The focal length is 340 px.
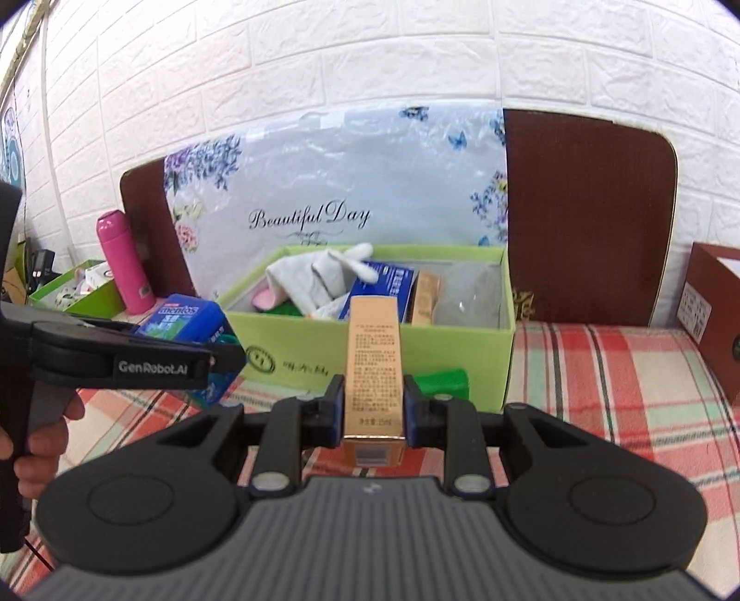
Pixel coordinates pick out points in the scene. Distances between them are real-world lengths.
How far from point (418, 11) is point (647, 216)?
340mm

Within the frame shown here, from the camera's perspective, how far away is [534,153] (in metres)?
0.301

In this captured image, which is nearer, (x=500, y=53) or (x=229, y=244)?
(x=500, y=53)

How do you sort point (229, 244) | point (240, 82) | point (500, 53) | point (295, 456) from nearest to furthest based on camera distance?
point (295, 456)
point (500, 53)
point (240, 82)
point (229, 244)

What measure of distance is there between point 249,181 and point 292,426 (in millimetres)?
402

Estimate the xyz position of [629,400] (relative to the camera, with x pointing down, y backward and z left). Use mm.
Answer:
(95, -243, -241)

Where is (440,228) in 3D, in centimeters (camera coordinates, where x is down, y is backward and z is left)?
(-7.8, -36.8, -7.7)

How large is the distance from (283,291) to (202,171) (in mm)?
236

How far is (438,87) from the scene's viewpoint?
0.317 m

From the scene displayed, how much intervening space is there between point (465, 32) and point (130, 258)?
0.616m

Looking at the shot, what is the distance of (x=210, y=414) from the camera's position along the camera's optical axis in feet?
0.265

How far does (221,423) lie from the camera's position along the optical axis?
0.254 feet

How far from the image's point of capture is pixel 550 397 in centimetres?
27.4

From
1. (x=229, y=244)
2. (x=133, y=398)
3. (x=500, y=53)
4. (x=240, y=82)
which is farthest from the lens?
(x=229, y=244)

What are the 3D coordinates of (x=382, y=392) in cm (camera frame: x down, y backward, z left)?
(3.5, -12.5, -0.4)

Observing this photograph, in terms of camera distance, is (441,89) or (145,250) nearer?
(441,89)

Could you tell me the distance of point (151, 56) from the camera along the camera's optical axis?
0.370 m

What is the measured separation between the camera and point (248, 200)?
42.2 cm

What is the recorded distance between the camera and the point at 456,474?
0.060 metres

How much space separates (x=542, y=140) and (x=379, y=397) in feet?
1.023

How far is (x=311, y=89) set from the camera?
355 mm

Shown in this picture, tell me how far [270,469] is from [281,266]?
0.947 ft

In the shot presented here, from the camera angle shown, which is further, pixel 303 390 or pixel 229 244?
pixel 229 244
